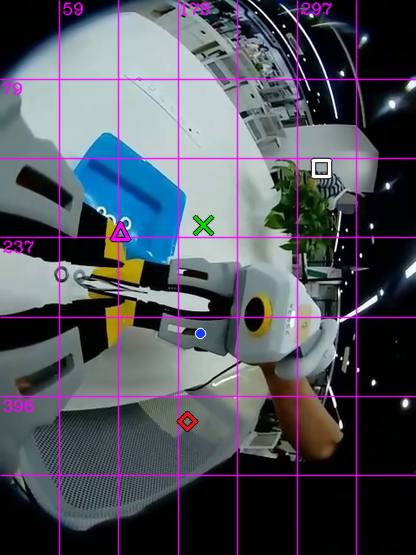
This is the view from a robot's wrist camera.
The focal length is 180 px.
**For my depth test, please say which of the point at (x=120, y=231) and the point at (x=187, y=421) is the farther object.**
The point at (x=187, y=421)

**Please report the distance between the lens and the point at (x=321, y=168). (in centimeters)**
218.8 cm

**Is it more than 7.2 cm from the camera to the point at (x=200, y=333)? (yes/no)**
Yes

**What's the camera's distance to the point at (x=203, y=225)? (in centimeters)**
40.3 cm

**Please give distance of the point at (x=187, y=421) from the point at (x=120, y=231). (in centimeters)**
37.4 cm

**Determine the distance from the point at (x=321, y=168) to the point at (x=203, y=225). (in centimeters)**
316.3 cm

